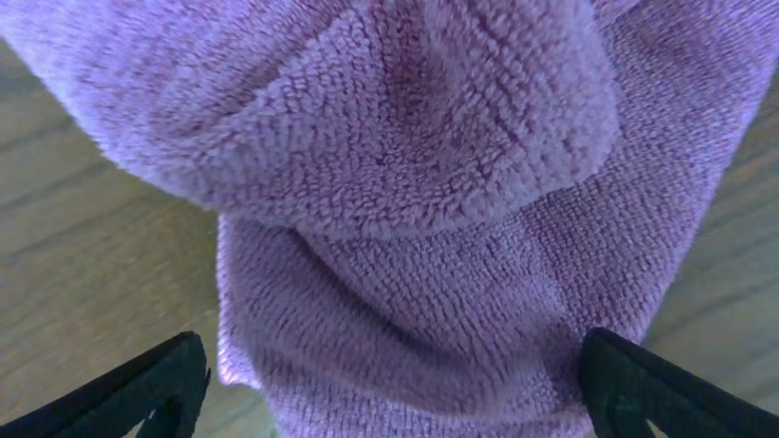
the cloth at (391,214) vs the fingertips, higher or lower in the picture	higher
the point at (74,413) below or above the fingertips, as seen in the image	below
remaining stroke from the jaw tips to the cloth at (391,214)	0.008 m
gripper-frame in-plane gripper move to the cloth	0.001 m right, then 0.035 m up
